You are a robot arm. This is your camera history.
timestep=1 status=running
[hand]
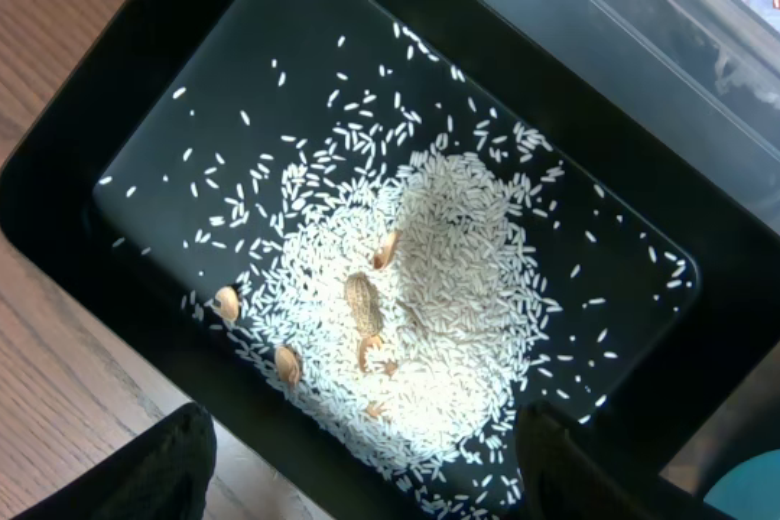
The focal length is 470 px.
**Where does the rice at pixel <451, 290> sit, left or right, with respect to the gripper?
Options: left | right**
right

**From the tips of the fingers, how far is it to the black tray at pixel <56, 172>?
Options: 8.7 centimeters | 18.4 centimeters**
18.4 centimeters

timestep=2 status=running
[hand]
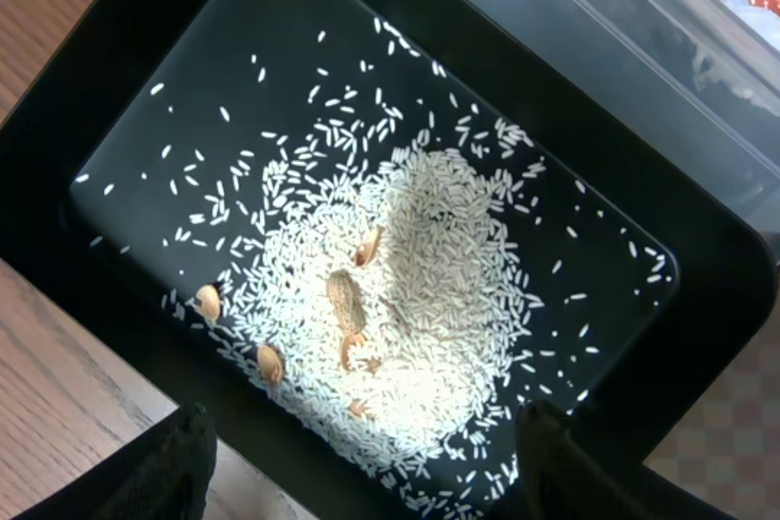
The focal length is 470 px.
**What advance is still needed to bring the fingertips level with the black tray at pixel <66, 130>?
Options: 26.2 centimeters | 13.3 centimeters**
13.3 centimeters

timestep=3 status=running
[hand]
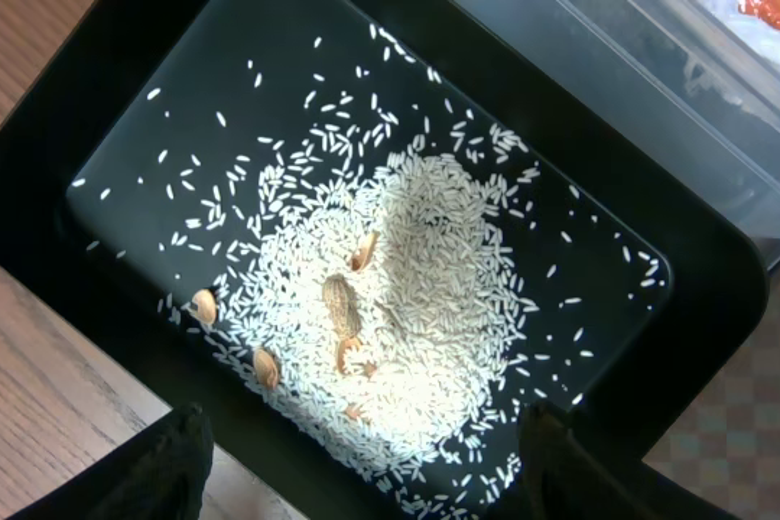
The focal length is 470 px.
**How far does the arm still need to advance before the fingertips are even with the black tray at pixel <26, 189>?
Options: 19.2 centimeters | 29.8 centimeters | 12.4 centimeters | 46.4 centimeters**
12.4 centimeters

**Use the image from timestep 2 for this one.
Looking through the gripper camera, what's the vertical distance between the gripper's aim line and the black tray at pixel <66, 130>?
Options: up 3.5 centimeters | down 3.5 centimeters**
up 3.5 centimeters

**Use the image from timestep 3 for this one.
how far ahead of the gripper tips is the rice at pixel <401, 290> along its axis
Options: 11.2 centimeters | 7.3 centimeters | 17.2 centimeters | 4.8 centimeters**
11.2 centimeters

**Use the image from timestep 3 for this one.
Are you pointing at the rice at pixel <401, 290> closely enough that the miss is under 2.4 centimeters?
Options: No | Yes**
No

